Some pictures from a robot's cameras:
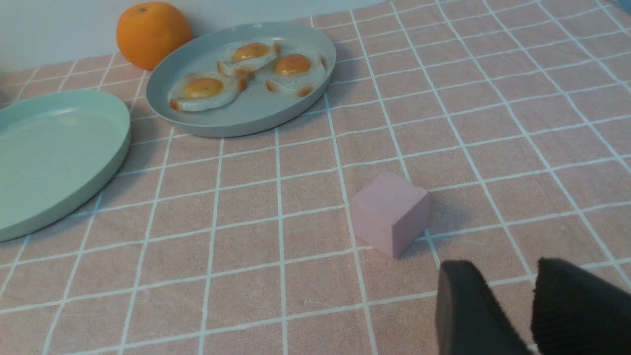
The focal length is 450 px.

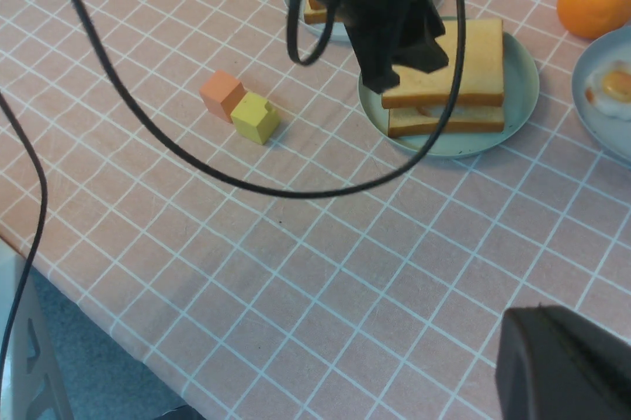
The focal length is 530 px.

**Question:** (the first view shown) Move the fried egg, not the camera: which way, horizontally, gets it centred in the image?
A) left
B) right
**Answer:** B

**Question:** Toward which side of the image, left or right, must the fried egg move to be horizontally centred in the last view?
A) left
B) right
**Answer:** A

